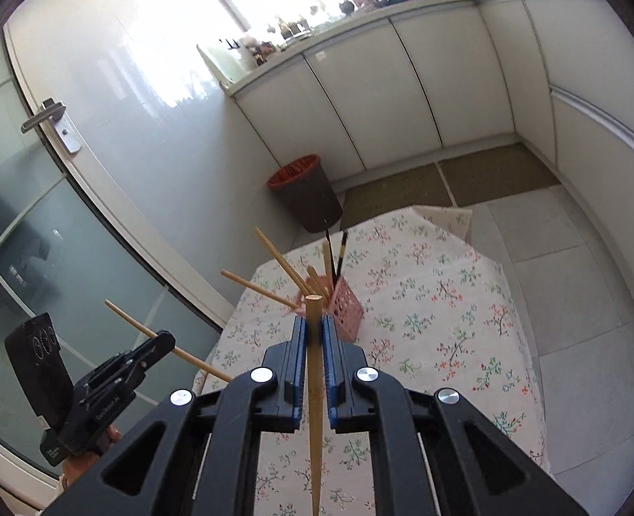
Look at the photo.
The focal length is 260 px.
**Does the camera see the spot at pixel (476, 269) at a greater distance than the spot at pixel (299, 113)?**
No.

**The spot at pixel (336, 227) closer than 600 mm to the lens?**
No.

**In this picture, how far from the camera is the spot at pixel (492, 413)? Use millimetres.**
About 229 mm.

**Tell me the distance from the viewpoint to the spot at pixel (359, 134). Use millimetres.**
About 1091 mm.

**Along the viewing direction, how far away is the spot at pixel (322, 120)? Use millimetres.**
About 1068 mm.

**Please compute the straight-line distance between the spot at pixel (336, 227) and the spot at pixel (476, 269). Use millimetres.**
About 815 mm.

**Depth of the spot at pixel (378, 136) from the viewer? Use millimetres.**
About 1077 mm.

